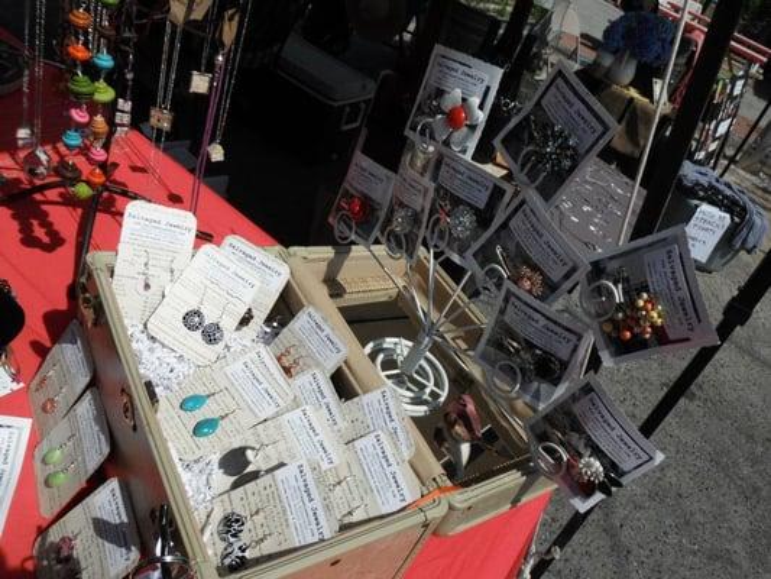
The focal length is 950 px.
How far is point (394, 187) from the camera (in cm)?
66.5
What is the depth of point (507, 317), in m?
0.592
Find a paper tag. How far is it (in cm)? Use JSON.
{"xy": [71, 452], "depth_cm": 58.2}
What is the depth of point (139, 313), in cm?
63.6
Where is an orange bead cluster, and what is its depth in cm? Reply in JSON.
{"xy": [635, 319], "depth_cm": 52.8}
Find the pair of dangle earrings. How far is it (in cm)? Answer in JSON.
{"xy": [203, 324], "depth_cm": 63.2}
